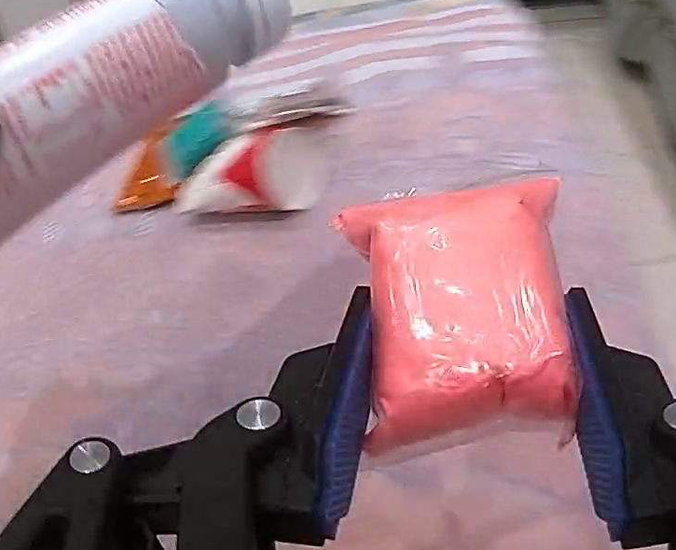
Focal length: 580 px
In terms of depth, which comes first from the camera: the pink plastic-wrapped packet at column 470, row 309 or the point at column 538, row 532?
The pink plastic-wrapped packet at column 470, row 309

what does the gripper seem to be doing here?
picking up or moving a soft packet

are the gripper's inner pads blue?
yes, they're blue

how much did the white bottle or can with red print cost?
can't tell from the photo

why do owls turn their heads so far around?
Their eyes are fixed in their sockets, so they turn their heads to look around.

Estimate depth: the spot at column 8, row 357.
13.5 inches

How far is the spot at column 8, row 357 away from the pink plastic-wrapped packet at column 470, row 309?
13.8 inches

